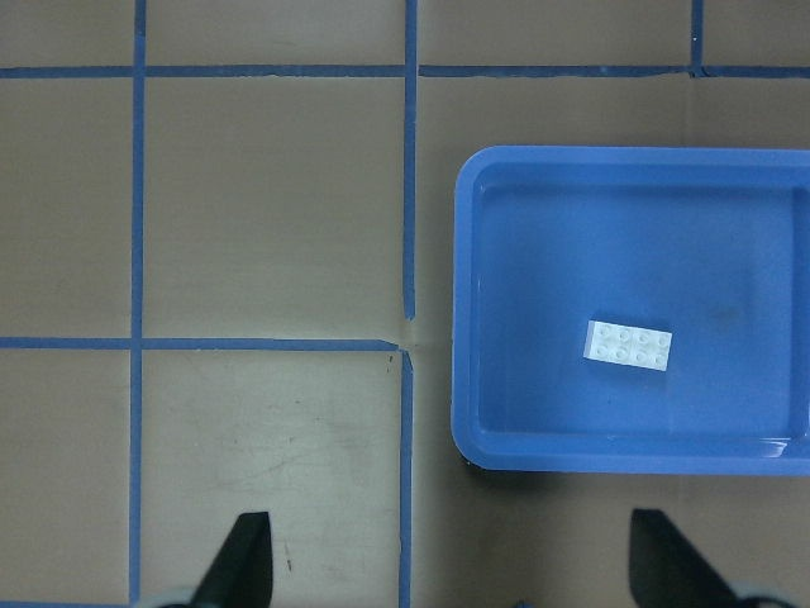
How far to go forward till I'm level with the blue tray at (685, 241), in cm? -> 35.7 centimetres
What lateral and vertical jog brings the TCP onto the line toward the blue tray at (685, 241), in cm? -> 22.3 centimetres to the right, 7.4 centimetres up
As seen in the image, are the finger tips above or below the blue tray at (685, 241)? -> below
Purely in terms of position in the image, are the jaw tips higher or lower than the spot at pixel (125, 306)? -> lower
